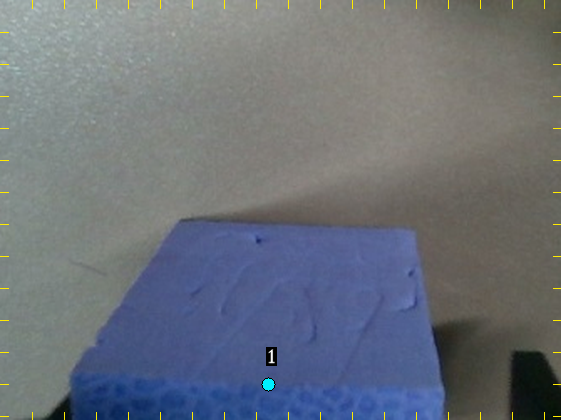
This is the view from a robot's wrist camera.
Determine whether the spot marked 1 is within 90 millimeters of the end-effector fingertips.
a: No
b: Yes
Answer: b
